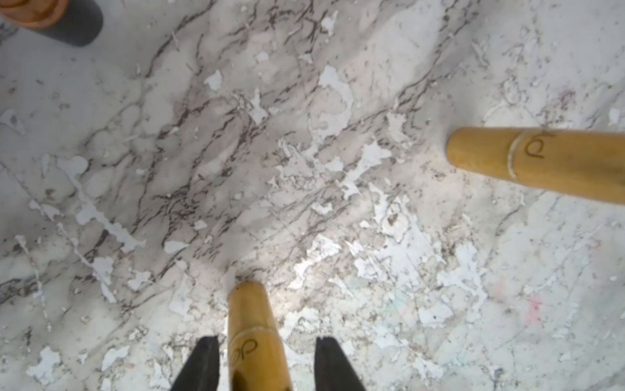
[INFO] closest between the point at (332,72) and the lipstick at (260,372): The lipstick at (260,372).
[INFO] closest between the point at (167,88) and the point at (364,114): The point at (167,88).
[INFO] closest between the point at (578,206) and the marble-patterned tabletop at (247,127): The marble-patterned tabletop at (247,127).
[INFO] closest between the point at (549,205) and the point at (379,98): The point at (379,98).
